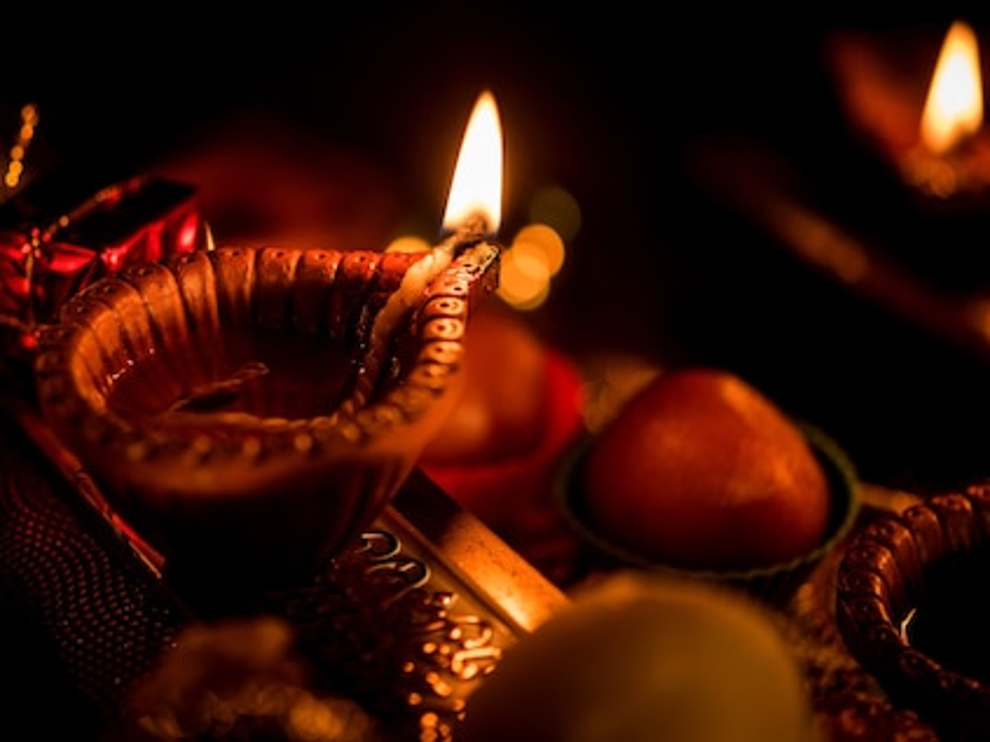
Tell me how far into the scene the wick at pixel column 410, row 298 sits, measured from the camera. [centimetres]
28.8 centimeters
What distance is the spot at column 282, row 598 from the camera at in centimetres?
29.5 centimeters
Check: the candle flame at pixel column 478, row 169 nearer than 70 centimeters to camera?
yes
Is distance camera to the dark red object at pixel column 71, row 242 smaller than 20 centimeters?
no
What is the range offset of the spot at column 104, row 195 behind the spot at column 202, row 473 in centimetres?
7.3 centimeters
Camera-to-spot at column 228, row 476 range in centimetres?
26.2 centimeters
